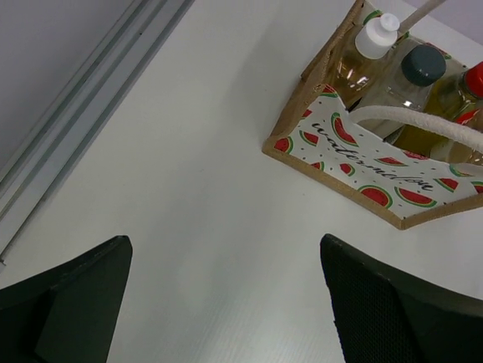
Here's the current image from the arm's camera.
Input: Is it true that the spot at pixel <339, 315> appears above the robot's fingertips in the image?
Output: No.
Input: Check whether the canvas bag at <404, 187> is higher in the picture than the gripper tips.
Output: Yes.
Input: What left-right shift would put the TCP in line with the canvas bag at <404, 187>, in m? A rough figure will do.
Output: I'd say 0.21 m to the right.
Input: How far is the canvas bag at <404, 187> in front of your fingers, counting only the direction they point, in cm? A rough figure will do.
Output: 17 cm more.
